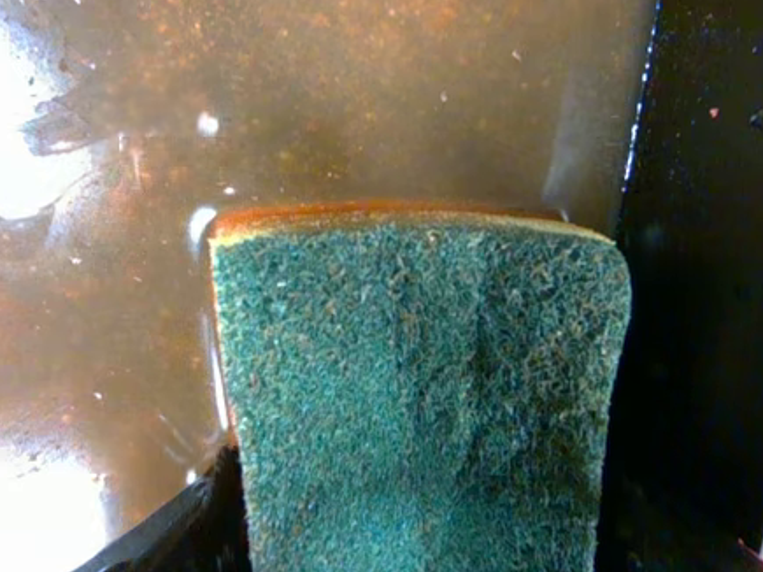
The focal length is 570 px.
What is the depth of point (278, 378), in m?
0.072
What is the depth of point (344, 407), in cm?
7.4
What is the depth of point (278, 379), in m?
0.072
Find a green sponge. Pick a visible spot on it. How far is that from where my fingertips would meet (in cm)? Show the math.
Where the fingertips would meet: pixel (424, 487), depth ≈ 9.5 cm
Green sponge: pixel (420, 406), depth ≈ 7.6 cm
Ahead = object depth − fingertip depth = 7.6 − 9.5 = -1.9 cm
Right of the fingertips ≈ 0.0 cm
Down from the fingertips ≈ -1.8 cm
Distance = √(ahead² + right² + down²) = √((-1.9)² + 0.0² + (-1.8)²) = 2.6 cm
